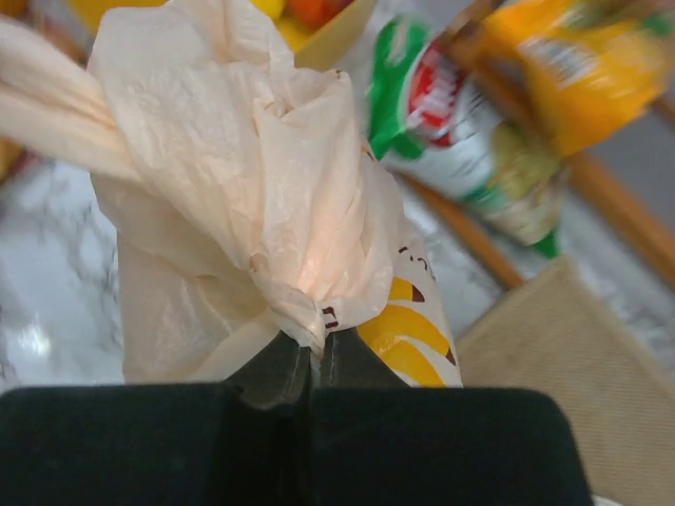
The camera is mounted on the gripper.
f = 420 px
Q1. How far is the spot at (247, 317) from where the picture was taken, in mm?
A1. Roughly 152 millimetres.

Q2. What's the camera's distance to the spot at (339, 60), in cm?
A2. Roughly 51.2 centimetres.

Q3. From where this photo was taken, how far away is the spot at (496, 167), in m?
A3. Roughly 0.401 metres.

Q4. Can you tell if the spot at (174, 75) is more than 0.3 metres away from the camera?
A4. No.

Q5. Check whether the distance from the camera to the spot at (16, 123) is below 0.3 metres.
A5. Yes.

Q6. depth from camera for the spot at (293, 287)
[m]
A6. Roughly 0.116 metres.

